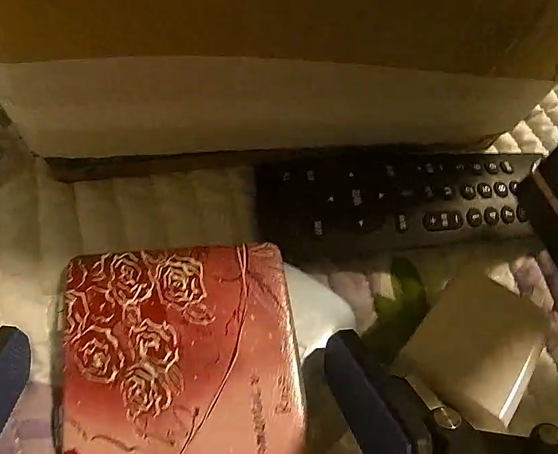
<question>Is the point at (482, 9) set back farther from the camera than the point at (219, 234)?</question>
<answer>No.</answer>
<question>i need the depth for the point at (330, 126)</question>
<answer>~125 mm.</answer>
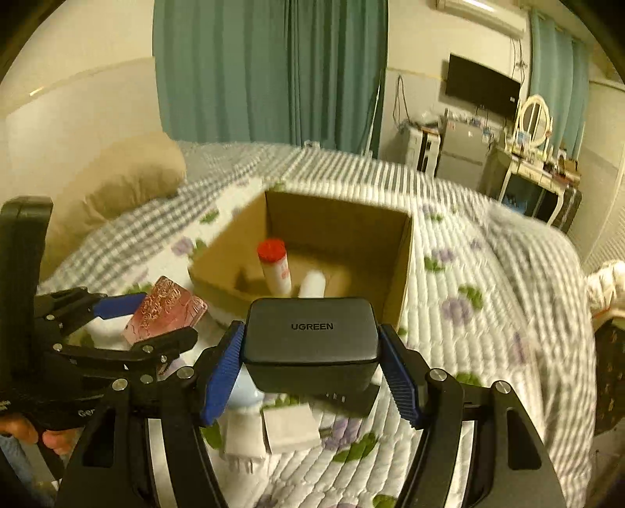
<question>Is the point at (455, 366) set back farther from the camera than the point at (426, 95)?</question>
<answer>No.</answer>
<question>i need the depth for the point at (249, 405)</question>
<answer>~230 mm.</answer>
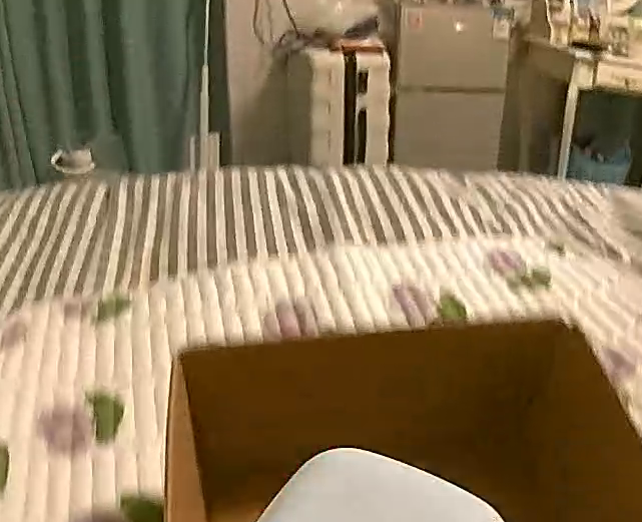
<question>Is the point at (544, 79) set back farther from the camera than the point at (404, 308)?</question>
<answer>Yes.</answer>
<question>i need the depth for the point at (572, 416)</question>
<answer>~318 mm.</answer>
